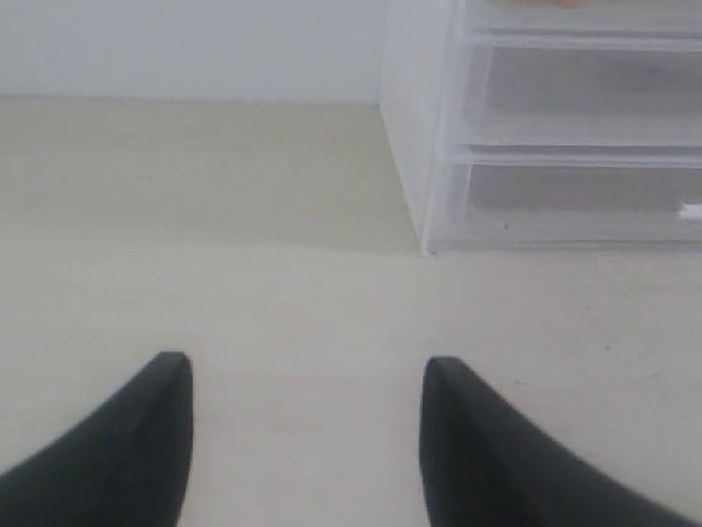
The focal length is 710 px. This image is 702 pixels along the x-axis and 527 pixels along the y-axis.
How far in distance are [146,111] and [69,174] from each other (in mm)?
130

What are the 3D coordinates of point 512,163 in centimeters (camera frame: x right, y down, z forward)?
(10.3, -6.4, 45.6)

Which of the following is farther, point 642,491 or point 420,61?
point 420,61

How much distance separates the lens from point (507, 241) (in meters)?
0.497

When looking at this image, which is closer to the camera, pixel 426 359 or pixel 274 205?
pixel 426 359

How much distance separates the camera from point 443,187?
466 mm

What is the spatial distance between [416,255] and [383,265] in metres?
0.027

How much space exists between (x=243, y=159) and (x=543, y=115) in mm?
251

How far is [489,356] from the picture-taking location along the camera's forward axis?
0.410 metres

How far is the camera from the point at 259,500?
1.058ft

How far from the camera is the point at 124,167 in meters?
0.567

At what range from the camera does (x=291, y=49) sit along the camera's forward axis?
2.113 feet

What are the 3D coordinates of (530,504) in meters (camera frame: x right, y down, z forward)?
(0.018, 0.024, 0.073)

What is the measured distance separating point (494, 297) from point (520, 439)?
1.225 feet

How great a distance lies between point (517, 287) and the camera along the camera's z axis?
46.6 cm

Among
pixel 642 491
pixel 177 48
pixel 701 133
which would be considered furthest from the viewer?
pixel 177 48

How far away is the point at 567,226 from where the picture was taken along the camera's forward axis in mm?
494

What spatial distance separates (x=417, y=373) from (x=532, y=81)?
0.192m

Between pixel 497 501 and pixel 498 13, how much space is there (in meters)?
0.366

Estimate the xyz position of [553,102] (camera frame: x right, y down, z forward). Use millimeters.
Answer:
(126, -100, 447)

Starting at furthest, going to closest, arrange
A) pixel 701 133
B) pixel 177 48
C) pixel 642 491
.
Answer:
1. pixel 177 48
2. pixel 701 133
3. pixel 642 491

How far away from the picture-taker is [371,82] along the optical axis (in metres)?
0.669

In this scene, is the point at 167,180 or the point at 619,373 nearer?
the point at 619,373
